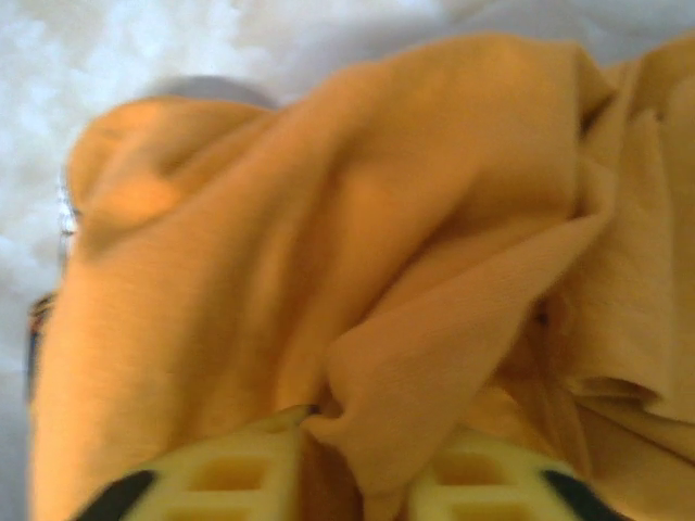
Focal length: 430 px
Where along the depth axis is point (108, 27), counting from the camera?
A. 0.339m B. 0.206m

B. 0.206m

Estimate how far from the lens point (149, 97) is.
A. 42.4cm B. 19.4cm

B. 19.4cm

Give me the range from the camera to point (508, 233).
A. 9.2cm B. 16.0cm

A. 9.2cm

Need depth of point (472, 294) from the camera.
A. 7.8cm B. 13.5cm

A. 7.8cm

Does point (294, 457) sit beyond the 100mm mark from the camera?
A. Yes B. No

B. No

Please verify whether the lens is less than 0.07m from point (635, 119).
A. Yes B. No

B. No

